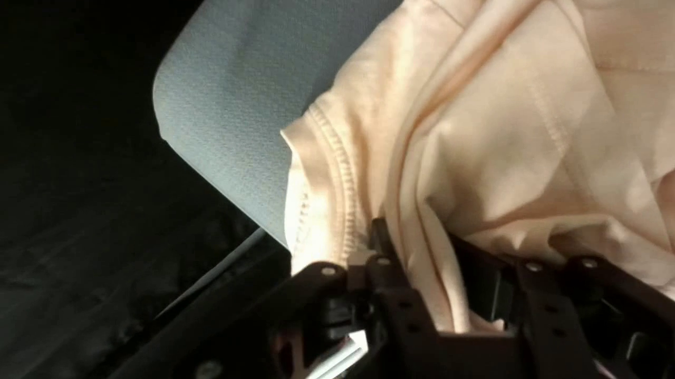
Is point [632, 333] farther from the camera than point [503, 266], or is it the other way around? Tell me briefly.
That's point [503, 266].
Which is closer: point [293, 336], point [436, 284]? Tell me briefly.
It's point [293, 336].
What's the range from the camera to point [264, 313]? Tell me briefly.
It's roughly 10.0 cm from the lens.
